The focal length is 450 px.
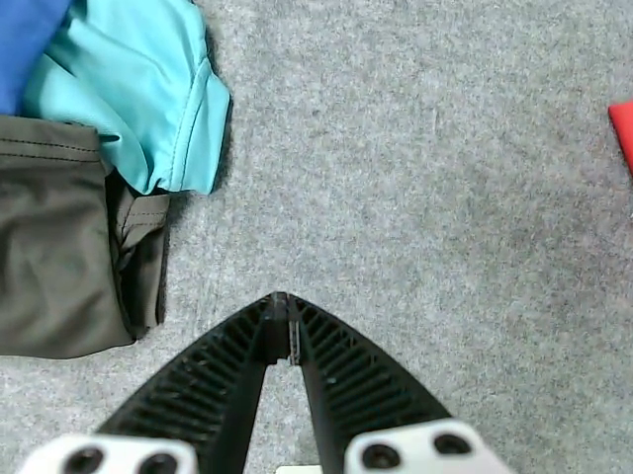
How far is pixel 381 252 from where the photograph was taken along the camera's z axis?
0.920ft

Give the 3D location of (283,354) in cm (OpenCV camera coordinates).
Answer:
(-0.6, 3.4, 12.4)

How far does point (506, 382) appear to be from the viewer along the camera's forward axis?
0.275m

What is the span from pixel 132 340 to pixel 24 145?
0.126 meters

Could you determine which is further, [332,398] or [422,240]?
[422,240]

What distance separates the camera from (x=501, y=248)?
0.909ft

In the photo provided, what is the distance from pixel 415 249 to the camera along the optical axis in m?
0.280

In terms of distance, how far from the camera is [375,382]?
9.4cm

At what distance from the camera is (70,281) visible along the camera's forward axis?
0.246 m

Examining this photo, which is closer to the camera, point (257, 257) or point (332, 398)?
point (332, 398)

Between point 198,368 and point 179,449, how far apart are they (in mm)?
26

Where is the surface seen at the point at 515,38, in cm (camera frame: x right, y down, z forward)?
(13.1, -12.1, 28.1)

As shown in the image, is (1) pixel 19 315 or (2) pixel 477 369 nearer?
(1) pixel 19 315

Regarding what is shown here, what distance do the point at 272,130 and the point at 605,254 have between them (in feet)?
0.714

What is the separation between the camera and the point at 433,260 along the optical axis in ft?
0.915

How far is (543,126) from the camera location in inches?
10.95

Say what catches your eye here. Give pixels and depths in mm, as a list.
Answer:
- teal shirt (138, 88): 268 mm
- blue shirt (24, 39): 234 mm
- olive-brown shirt (53, 247): 241 mm

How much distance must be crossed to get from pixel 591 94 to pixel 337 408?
28.1cm
